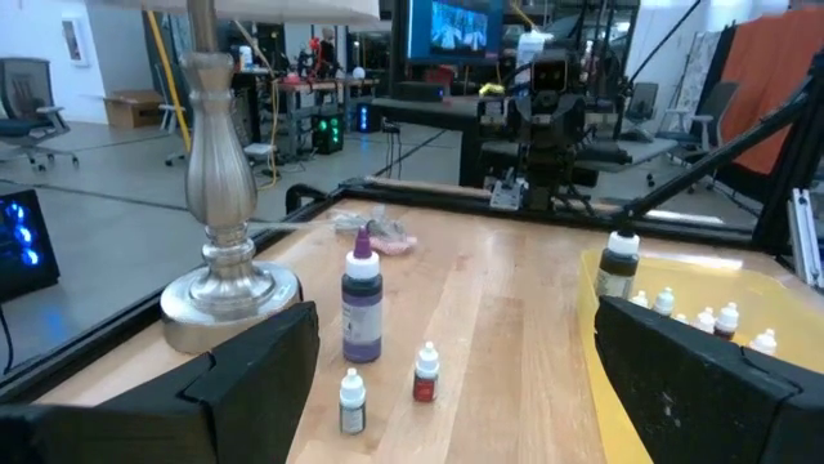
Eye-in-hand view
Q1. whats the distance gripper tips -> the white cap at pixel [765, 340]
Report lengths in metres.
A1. around 0.376 metres

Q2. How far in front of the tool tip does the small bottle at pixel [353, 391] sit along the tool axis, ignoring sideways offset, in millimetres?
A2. around 132 millimetres

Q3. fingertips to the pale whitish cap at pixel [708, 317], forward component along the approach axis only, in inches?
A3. around 9.8 inches

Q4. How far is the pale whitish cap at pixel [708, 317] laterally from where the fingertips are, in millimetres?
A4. right: 269 millimetres

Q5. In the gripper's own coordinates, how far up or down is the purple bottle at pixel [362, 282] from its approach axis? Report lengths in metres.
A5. down: 0.093 metres

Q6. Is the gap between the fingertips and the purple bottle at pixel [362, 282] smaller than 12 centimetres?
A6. no

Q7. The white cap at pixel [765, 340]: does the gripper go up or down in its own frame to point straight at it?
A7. down

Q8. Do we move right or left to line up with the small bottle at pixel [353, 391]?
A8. left

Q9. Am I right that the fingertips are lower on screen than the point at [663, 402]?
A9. no

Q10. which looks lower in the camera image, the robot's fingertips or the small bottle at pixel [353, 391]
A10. the small bottle at pixel [353, 391]

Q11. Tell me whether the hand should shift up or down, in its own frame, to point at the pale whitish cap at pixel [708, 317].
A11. down

